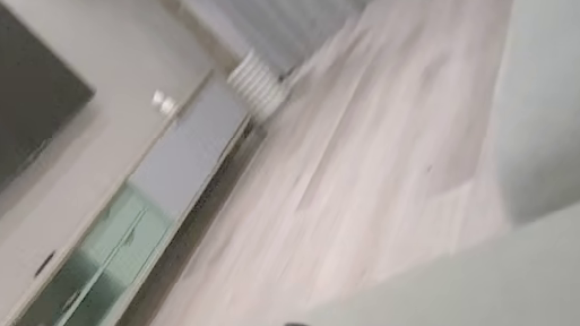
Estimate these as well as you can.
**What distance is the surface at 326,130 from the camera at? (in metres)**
2.6 m

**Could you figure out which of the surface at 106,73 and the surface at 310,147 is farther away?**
the surface at 106,73

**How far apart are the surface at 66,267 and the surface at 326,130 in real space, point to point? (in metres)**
1.3 m

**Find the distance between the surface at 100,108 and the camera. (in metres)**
3.2 m

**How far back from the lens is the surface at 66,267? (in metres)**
2.2 m

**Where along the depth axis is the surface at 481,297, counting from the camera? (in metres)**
0.4 m

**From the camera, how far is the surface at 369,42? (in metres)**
3.2 m

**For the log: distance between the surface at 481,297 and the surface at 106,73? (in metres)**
3.2 m

